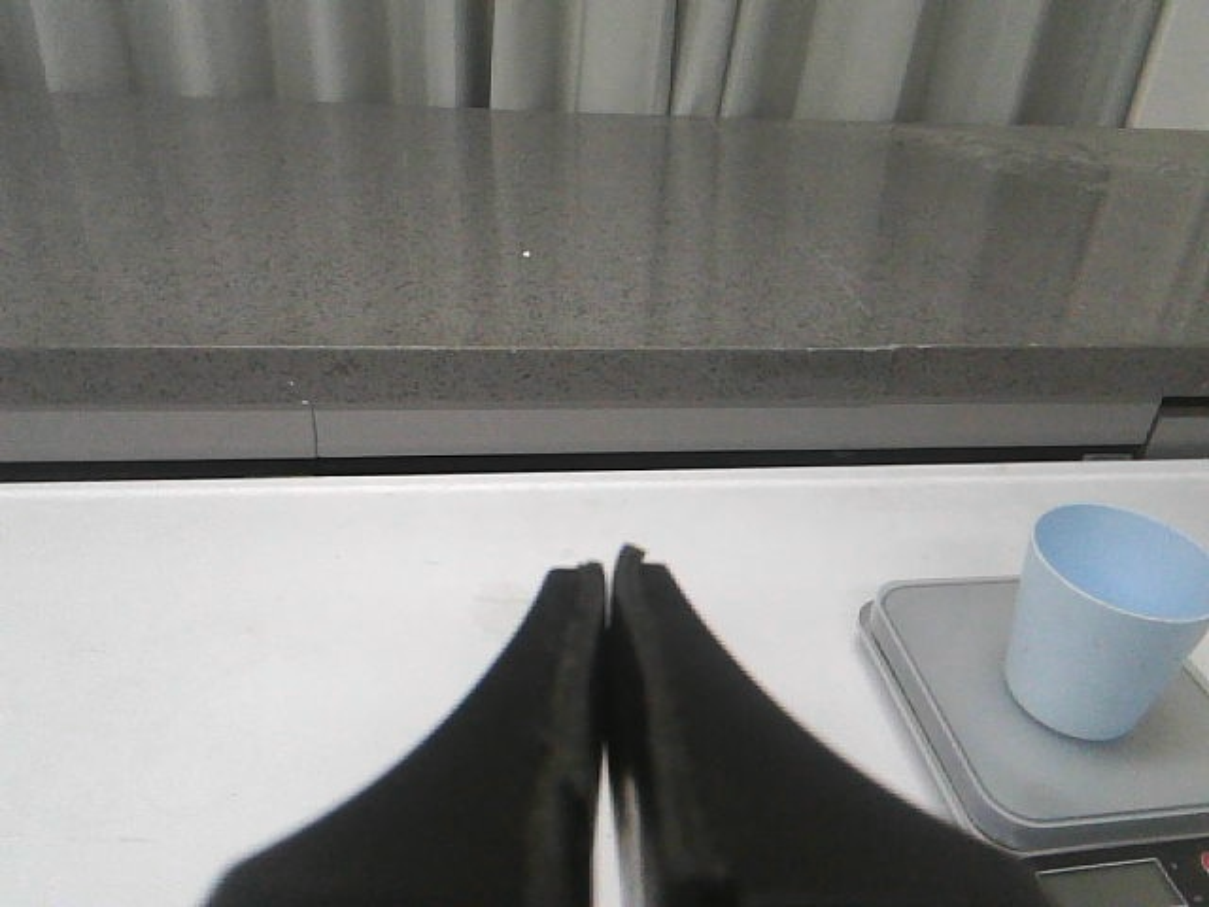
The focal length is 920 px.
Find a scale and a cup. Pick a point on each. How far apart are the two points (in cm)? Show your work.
Scale: pixel (1106, 817), depth ≈ 37.5 cm
Cup: pixel (1109, 618), depth ≈ 36.4 cm
Difference in the image plane ≈ 8.2 cm
Depth difference = 37.5 - 36.4 = 1.1 cm
Straight-line distance = √(difference in the image plane² + depth difference²) = √(8.2² + 1.1²) = 8.3 cm
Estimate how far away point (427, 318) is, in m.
0.603
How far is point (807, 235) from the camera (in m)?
0.786
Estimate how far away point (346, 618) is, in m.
0.497
